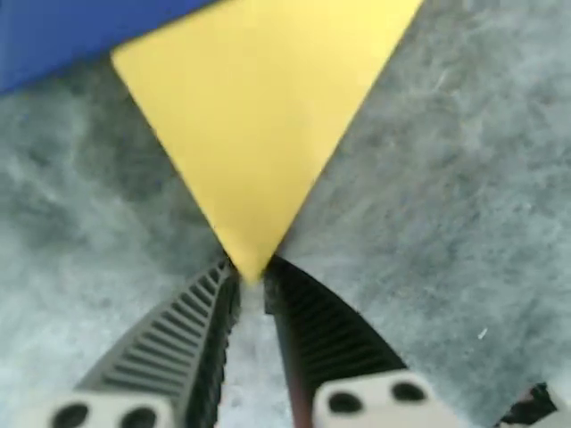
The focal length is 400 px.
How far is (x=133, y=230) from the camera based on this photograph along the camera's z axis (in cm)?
11.0

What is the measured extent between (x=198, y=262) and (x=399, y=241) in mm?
64

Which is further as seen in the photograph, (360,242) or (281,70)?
(360,242)

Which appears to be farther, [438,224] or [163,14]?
[438,224]

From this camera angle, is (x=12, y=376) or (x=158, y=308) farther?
(x=12, y=376)

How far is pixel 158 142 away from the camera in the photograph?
0.099 meters

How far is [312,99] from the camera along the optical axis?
0.324ft

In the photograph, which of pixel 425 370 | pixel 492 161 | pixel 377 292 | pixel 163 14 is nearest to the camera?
pixel 163 14

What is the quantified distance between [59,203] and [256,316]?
0.069m

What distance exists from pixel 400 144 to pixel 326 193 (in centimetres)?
2.4

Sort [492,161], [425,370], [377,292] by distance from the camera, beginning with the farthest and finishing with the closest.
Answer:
[425,370] > [377,292] > [492,161]

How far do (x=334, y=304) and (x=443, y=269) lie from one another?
0.058 meters

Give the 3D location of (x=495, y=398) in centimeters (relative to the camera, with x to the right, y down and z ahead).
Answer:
(9.9, 8.5, 18.9)

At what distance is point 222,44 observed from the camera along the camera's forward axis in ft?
0.292

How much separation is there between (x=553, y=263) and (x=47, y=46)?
170 millimetres

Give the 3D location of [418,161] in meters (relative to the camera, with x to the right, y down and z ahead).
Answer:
(0.039, -0.015, 0.116)

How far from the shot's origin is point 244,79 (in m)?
0.094

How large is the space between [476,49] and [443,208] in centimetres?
4.7

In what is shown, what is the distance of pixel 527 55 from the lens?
104 mm

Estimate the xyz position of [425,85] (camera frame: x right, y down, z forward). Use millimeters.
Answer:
(36, -33, 103)

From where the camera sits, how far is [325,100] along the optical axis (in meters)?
0.099

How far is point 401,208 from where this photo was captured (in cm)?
12.3

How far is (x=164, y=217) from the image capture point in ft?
0.359
